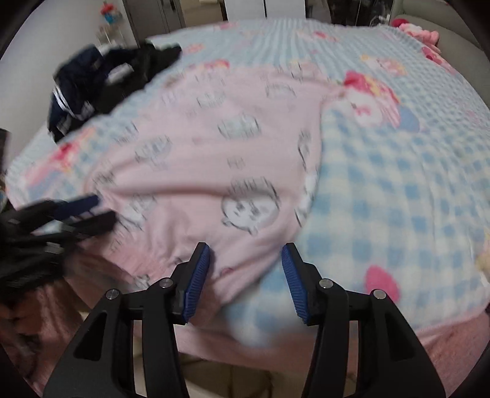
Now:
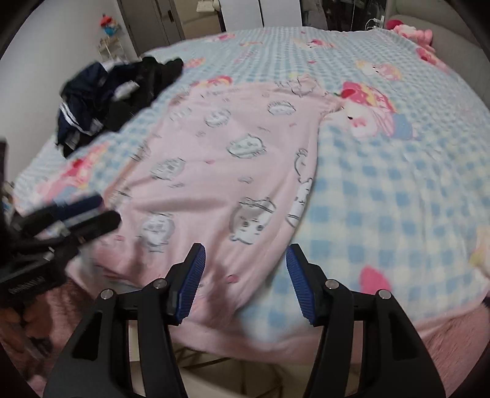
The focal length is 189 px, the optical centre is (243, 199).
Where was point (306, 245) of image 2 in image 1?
[305, 237]
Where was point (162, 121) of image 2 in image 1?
[154, 103]
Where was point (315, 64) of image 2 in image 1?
[318, 54]
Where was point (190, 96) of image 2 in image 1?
[185, 78]
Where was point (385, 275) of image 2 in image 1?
[393, 277]
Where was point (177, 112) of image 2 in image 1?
[170, 94]
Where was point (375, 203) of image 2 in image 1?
[382, 193]
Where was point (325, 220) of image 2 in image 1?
[328, 209]
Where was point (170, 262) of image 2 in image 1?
[149, 252]
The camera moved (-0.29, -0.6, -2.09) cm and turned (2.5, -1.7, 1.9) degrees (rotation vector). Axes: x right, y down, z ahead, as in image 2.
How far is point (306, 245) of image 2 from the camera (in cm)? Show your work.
Match in image 1: (305, 237)
Lens distortion: small
Corrected for the turn = (305, 237) rotated by (-2.5, 1.7, -1.9) degrees = (313, 244)
Disparity in x = 313 - 306 = 7 px, too small to triangulate
Depth by eye: about 13.3 cm
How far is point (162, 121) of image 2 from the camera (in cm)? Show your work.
Match in image 1: (154, 103)
Lens distortion: too large to triangulate
Depth by eye: about 29.3 cm
